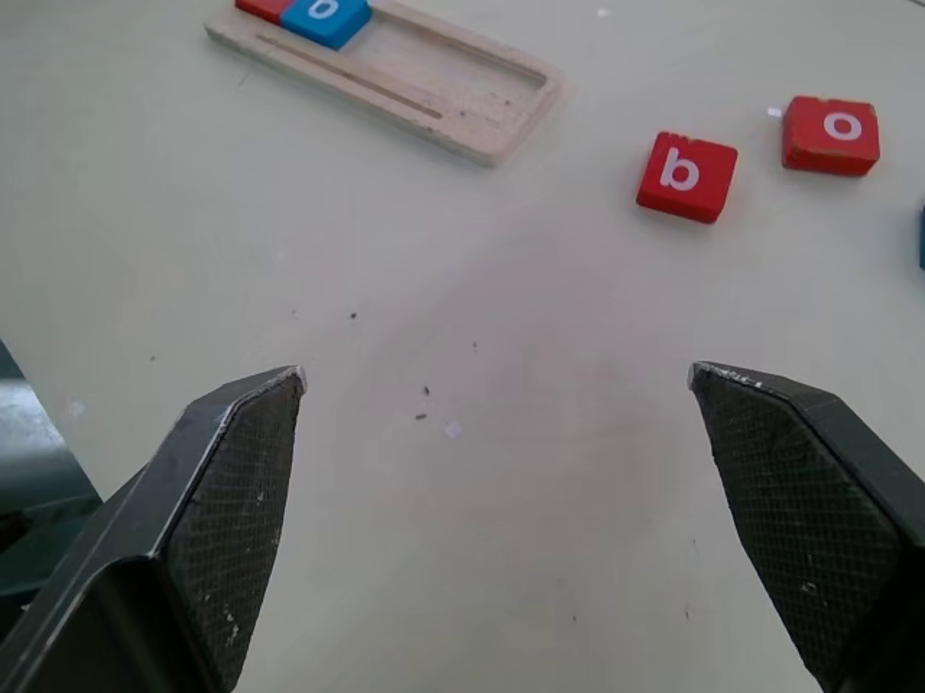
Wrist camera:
If someone blew on the red block near (x=688, y=172) from the side facing away from the middle of the photo, which way would it drift in the image, right or left?
left
Two claims: the red block near (x=688, y=172) is to the left of the blue block near (x=328, y=22), or the red block near (x=688, y=172) is to the right of the blue block near (x=328, y=22), from the camera's view. Which direction appears in the false claim: right or left?
left
